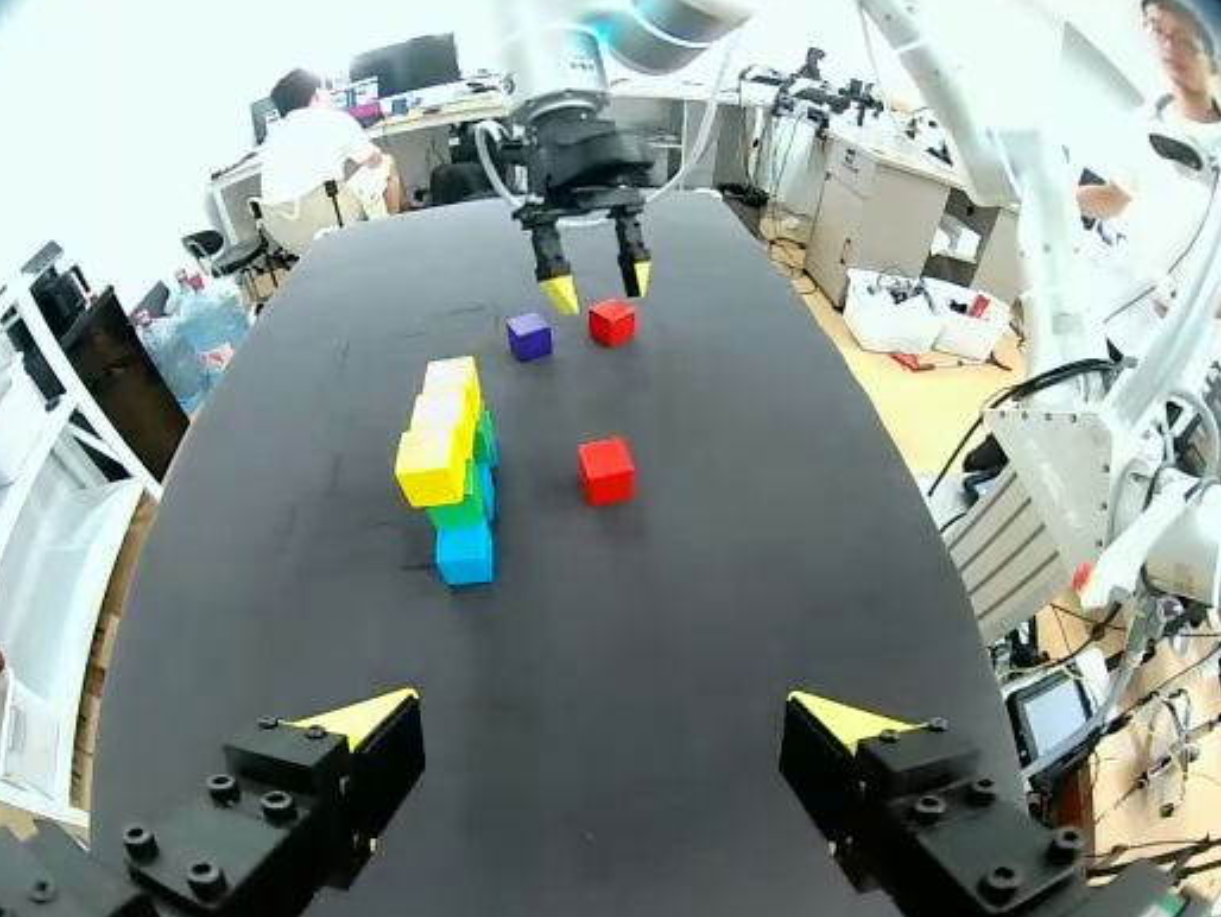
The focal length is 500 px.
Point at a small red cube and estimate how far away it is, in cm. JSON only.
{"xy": [606, 459], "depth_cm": 32.9}
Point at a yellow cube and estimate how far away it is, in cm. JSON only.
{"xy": [431, 469], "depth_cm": 25.0}
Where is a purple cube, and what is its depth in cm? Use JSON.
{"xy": [526, 329], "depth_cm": 41.3}
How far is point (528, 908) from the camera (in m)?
0.20
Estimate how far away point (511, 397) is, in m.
0.41
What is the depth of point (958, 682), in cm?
26.1
